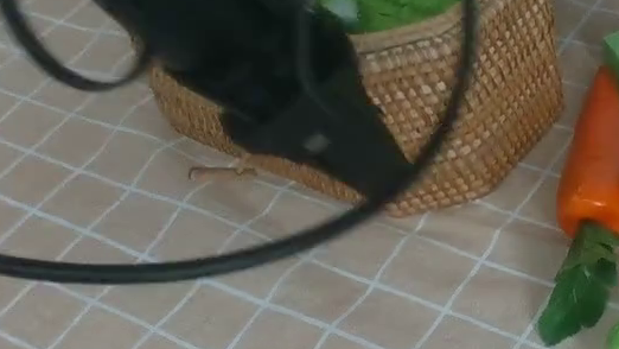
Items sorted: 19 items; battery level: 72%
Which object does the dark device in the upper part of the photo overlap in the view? It overlaps the woven basket in the view.
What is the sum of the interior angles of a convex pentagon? 540 degrees.
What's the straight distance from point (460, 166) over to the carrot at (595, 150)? The actual distance between point (460, 166) and the carrot at (595, 150) is close to 7.8 cm.
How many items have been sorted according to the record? According to the record, 19 items have been sorted.
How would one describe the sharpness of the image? Somewhat blurry and soft.
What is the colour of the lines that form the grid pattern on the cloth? The grid lines on the cloth are white.
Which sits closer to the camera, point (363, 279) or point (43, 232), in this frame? In the comparison between point (363, 279) and point (43, 232), the closer to the camera is point (363, 279).
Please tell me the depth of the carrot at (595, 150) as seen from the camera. The camera sees the carrot at (595, 150) at a depth of 59.6 cm.
